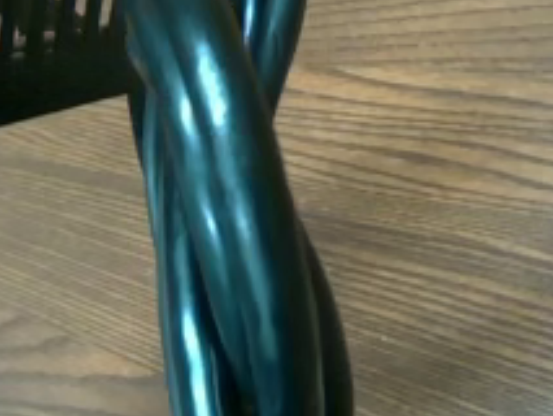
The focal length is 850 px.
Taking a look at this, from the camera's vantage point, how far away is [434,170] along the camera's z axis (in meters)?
0.350

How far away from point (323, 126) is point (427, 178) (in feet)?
0.216

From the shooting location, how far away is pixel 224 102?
6.6cm

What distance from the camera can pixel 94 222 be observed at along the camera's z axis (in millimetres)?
473

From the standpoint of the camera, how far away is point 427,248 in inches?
13.40

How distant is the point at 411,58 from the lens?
0.378 m

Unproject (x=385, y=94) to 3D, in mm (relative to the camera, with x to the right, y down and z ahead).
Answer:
(50, -51, 380)

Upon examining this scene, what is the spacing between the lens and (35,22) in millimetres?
137

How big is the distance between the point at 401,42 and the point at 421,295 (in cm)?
12.1

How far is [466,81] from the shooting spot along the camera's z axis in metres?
0.356

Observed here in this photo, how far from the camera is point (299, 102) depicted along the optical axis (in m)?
0.410

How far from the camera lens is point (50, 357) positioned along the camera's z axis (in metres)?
0.456

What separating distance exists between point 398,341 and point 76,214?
0.745 ft

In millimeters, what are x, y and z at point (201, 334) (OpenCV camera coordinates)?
(-6, 11, 73)

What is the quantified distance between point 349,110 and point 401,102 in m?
0.028

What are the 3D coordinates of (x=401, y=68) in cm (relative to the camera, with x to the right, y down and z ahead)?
(5.7, -6.3, 37.9)
